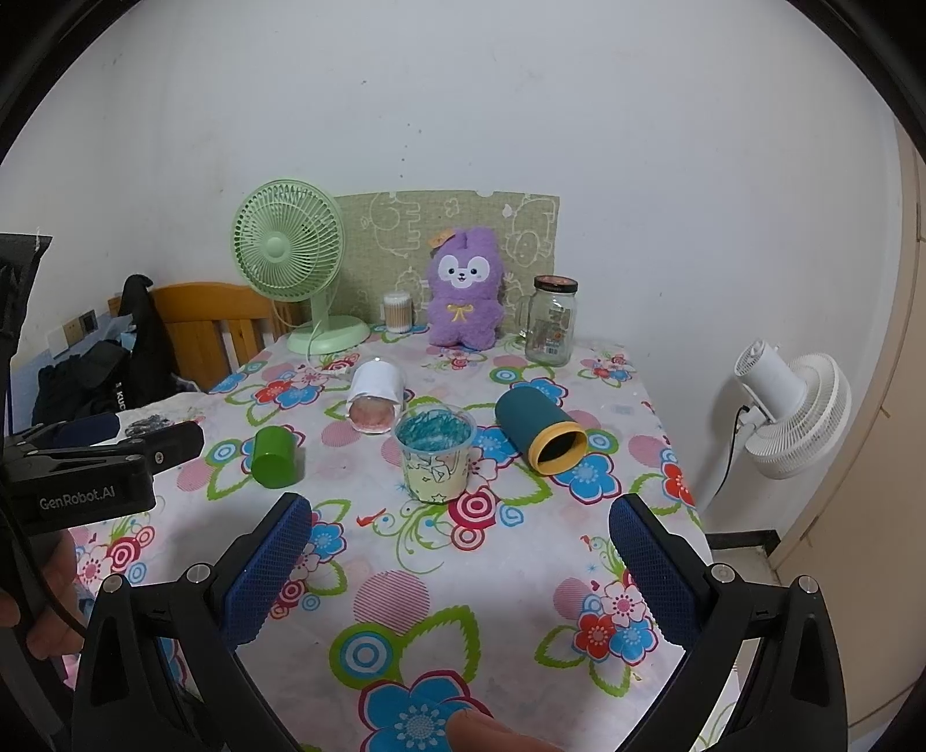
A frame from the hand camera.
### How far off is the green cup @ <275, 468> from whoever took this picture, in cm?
around 32.7 cm

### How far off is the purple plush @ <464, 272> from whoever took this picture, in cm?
around 60.7 cm

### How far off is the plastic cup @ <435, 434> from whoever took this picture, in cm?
around 36.1 cm

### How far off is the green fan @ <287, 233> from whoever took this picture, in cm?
around 48.0 cm

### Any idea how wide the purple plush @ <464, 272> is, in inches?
around 4.9 in

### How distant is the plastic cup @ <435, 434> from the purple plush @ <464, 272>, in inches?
around 14.1 in

